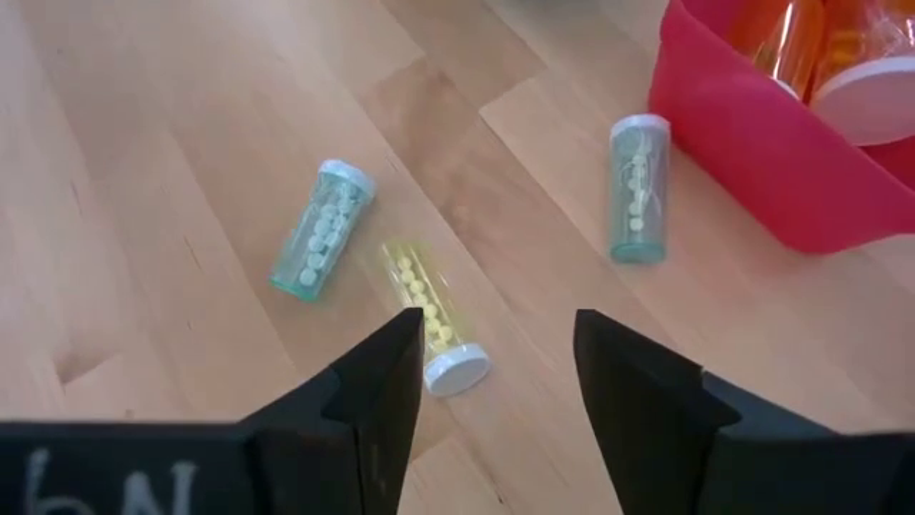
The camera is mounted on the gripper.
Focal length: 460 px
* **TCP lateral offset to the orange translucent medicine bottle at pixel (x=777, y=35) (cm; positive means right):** +13
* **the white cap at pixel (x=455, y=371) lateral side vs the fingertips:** left
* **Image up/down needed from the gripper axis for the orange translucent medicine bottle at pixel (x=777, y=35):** up
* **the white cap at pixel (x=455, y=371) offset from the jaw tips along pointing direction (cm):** 6
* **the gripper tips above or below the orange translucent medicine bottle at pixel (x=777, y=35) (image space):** below
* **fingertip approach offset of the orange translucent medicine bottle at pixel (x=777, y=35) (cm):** 13
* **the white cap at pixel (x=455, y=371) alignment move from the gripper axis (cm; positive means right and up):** (-1, -5)
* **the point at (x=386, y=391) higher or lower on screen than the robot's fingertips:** lower
